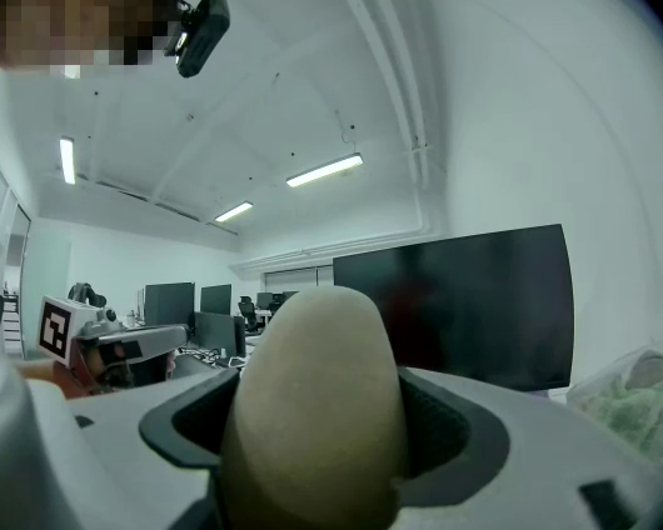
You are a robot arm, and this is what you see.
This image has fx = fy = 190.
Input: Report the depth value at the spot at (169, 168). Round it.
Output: Around 8 ft.
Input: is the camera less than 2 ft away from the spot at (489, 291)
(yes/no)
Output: Yes.
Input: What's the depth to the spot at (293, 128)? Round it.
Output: Around 8 ft.
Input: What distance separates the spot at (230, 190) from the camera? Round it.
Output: About 12 ft.
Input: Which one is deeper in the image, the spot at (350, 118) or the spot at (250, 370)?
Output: The spot at (350, 118) is further away.
